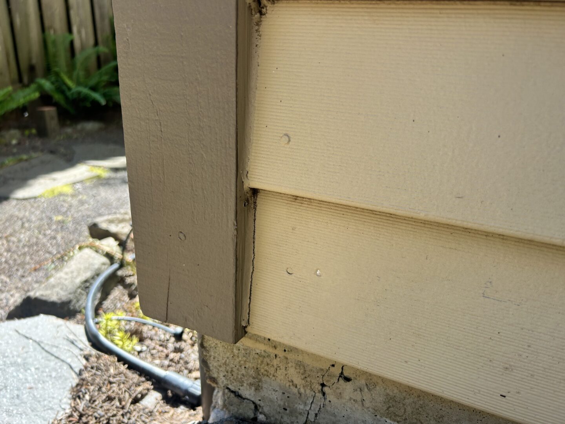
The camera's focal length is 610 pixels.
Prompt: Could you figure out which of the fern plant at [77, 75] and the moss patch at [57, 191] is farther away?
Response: fern plant

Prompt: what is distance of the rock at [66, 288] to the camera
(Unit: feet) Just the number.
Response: 4.9

